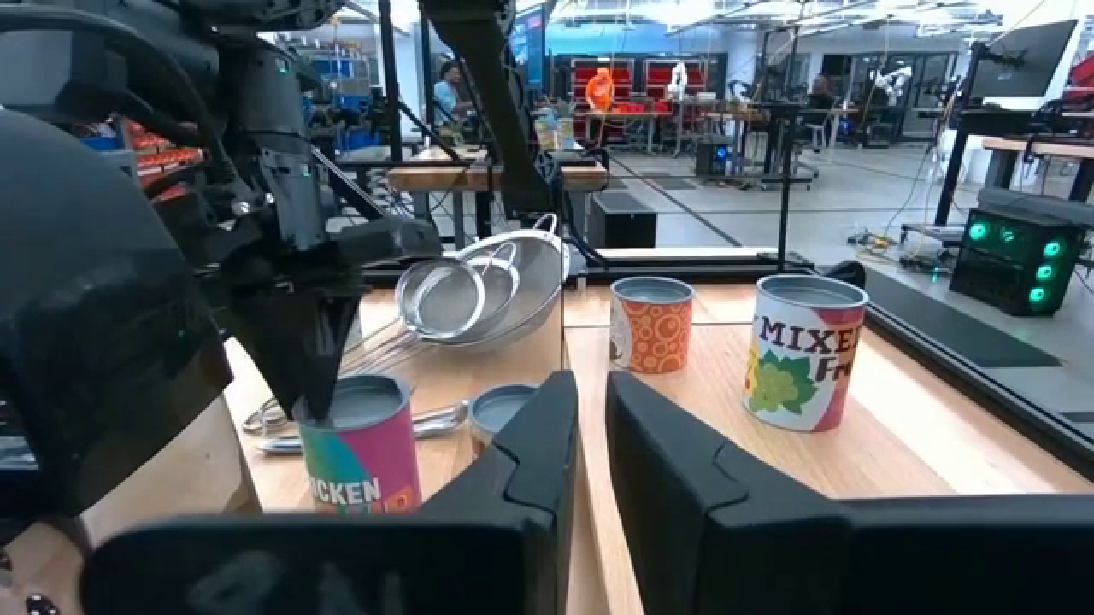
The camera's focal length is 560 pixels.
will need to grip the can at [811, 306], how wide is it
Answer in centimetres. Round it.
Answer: ~6 cm
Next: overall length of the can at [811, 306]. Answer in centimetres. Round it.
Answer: ~10 cm
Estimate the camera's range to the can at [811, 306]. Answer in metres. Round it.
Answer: ~0.32 m
